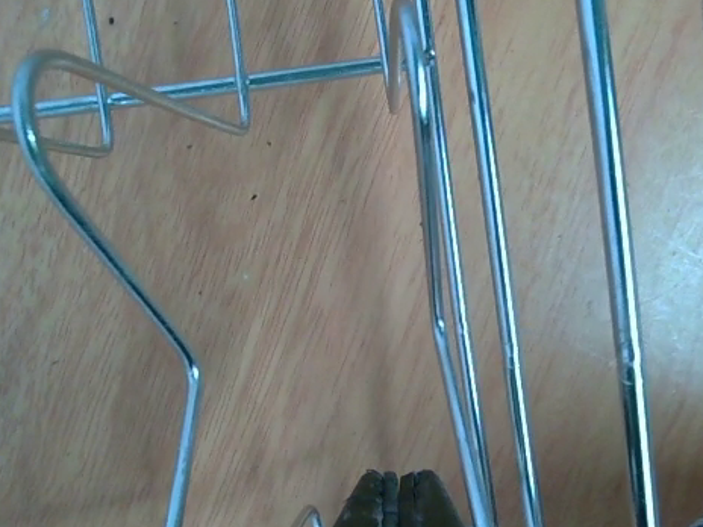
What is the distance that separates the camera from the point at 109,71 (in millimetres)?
156

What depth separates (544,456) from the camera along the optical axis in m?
0.16

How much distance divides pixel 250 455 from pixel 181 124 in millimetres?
89

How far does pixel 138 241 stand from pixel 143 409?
0.146 ft

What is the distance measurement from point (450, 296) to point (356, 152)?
46 mm

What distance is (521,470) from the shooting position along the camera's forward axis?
0.509 feet

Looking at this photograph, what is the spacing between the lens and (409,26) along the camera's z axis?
0.514 ft

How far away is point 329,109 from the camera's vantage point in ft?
0.52

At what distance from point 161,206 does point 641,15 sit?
13.8 centimetres

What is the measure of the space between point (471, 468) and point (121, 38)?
0.474 ft

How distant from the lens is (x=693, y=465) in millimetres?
161

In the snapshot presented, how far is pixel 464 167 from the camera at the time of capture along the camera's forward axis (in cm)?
15.8

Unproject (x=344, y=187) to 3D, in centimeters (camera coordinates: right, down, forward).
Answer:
(-0.2, -2.0, 15.8)

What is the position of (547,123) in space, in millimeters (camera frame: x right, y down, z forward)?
(53, -38, 158)

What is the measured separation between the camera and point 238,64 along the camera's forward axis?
6.18 inches

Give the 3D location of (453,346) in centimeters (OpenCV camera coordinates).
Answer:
(2.8, 2.3, 15.9)

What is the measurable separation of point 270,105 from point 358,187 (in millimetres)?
31

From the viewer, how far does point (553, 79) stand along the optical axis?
0.518 feet
